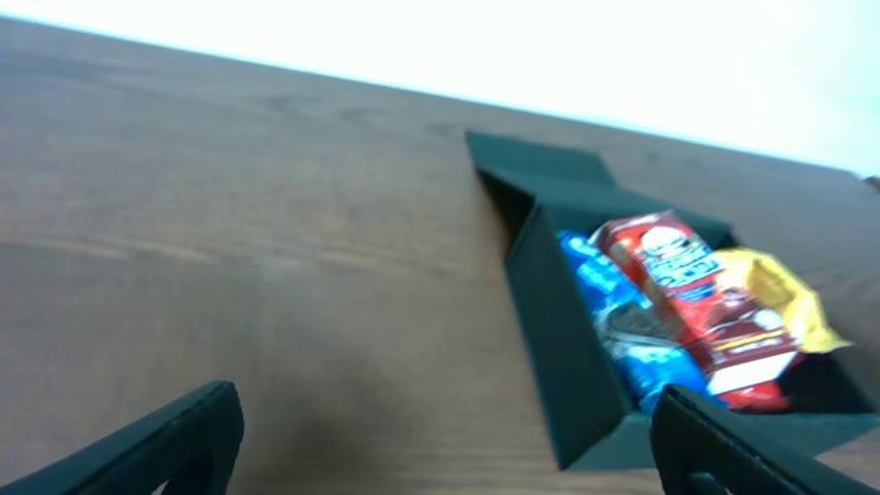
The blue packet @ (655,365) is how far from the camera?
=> 24.7 cm
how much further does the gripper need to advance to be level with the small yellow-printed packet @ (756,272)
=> 21.8 cm
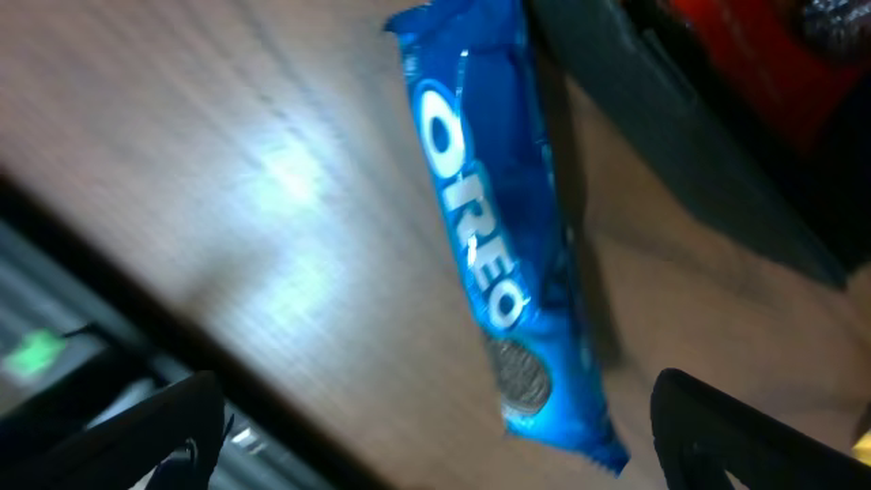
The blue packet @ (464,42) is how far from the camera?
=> 13.7 cm
